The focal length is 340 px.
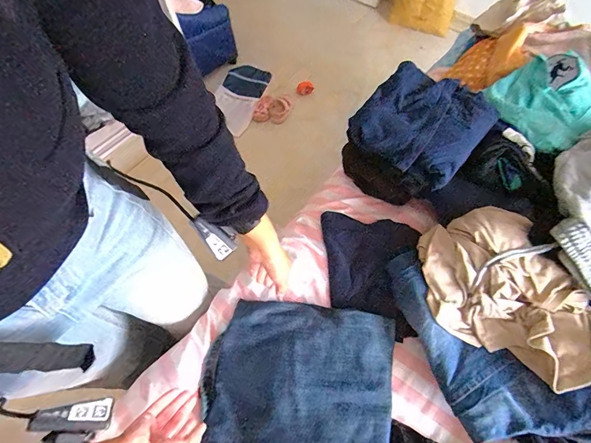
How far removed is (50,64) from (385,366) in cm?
58.0

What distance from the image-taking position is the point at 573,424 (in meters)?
0.45

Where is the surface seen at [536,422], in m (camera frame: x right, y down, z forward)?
(0.355, 0.297, 0.461)

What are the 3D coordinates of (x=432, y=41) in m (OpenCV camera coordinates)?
(0.742, -0.975, 1.751)

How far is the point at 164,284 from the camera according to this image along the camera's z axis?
62.3cm

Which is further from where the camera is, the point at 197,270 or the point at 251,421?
the point at 197,270

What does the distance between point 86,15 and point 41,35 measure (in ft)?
0.14

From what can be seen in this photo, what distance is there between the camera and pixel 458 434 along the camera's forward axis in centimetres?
53.8

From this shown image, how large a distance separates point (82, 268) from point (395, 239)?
494 millimetres

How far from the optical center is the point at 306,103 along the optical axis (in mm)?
1807

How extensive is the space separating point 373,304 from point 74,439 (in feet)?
1.45

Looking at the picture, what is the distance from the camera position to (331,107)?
5.553ft

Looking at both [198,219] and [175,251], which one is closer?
[198,219]

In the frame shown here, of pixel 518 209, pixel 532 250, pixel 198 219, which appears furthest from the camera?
pixel 518 209

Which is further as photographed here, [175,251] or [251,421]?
[175,251]

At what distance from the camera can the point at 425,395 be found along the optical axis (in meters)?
0.57

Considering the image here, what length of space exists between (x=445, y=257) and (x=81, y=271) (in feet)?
1.73

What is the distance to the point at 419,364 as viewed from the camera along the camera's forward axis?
0.58 meters

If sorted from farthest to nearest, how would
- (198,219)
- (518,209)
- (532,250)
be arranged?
(518,209) → (532,250) → (198,219)

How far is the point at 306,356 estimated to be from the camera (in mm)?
561

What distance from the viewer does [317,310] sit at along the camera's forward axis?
1.996 ft

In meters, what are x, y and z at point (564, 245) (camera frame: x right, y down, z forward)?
(0.424, 0.038, 0.486)

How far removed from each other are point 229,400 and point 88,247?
0.31 meters
